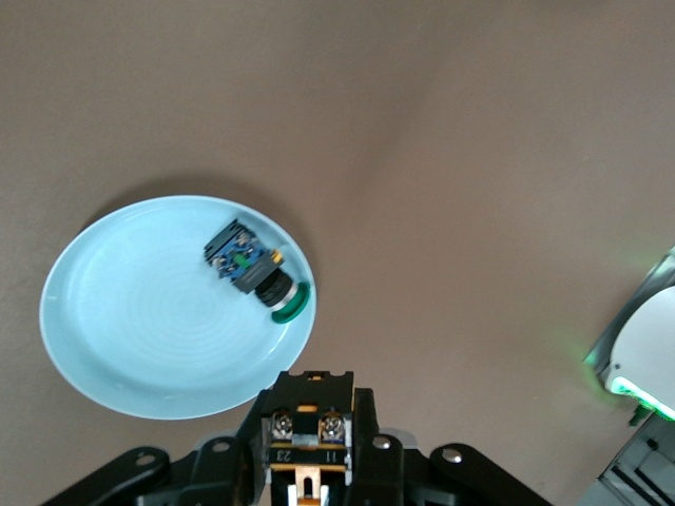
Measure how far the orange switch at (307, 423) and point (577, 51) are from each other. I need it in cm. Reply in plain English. Approximately 36.9 cm.
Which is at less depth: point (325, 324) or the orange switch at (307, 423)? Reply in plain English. Closer: the orange switch at (307, 423)
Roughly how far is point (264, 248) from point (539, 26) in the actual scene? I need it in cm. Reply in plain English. About 27.3 cm apart.
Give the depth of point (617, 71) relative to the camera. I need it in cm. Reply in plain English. The camera is 35.6 cm from point (617, 71).
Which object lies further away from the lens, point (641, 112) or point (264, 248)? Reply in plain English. The farther one is point (641, 112).
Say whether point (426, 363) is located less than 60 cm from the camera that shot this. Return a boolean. true
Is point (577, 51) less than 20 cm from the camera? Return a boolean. false
